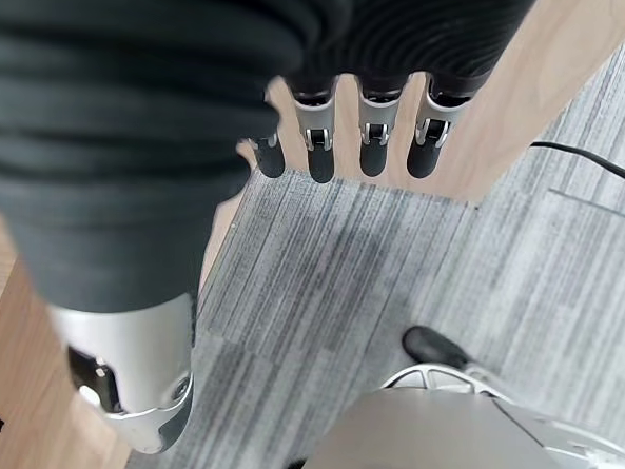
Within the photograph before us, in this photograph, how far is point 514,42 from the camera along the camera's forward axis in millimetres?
237

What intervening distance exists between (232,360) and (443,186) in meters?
0.486

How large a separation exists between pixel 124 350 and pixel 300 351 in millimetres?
579

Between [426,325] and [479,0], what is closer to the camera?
[479,0]

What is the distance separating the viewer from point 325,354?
23.75 inches

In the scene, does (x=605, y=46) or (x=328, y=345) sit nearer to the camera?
(x=605, y=46)

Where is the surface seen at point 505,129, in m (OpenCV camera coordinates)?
(0.192, -0.105, 0.346)

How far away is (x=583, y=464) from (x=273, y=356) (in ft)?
1.742

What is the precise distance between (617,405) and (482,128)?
21.01 inches

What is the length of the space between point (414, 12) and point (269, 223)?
0.592 m

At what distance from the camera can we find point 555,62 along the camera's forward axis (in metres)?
0.245

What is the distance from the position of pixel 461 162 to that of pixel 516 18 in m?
0.399

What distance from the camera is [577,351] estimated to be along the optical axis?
554 mm

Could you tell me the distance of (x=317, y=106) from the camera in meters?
0.134

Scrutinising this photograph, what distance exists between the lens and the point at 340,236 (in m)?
0.628

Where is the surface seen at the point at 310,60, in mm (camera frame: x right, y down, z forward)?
(-1, -40, 80)

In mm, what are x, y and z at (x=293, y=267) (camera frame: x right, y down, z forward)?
(-38, 63, 632)

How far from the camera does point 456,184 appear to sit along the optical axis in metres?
0.517

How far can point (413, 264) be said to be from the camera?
1.984 feet

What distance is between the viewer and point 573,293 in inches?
22.29

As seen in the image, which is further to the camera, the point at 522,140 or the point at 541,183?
the point at 541,183

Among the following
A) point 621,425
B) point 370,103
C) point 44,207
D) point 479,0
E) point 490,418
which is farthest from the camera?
point 621,425

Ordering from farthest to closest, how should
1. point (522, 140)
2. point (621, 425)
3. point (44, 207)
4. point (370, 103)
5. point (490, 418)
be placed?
point (621, 425) → point (522, 140) → point (490, 418) → point (370, 103) → point (44, 207)
